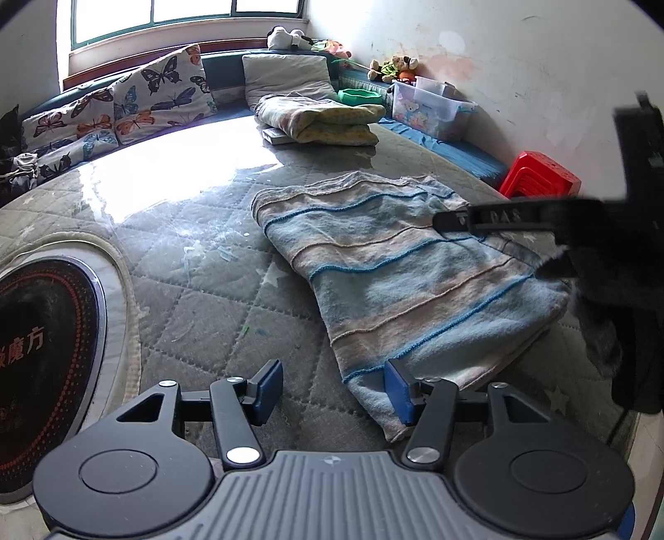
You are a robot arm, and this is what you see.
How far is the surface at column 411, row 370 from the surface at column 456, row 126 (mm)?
1684 millimeters
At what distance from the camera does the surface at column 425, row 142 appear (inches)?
53.6 inches
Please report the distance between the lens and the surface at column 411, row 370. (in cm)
16.4 centimeters
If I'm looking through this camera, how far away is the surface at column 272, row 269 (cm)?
22.9 centimeters
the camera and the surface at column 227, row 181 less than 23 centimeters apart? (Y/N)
N
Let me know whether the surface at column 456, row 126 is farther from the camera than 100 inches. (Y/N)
N
